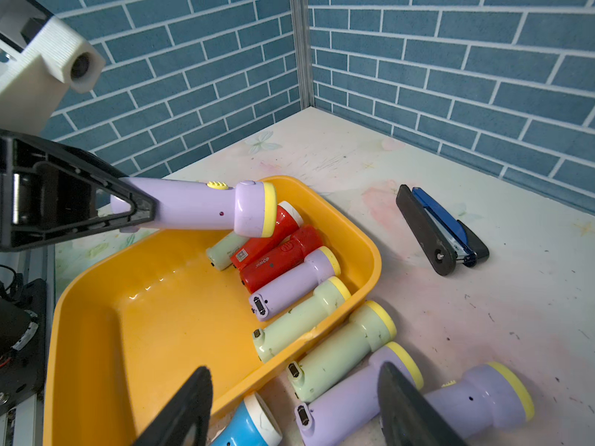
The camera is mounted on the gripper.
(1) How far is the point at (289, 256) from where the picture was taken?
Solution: 34.4 centimetres
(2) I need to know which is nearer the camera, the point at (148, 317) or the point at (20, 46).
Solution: the point at (20, 46)
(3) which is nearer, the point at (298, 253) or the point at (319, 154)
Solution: the point at (298, 253)
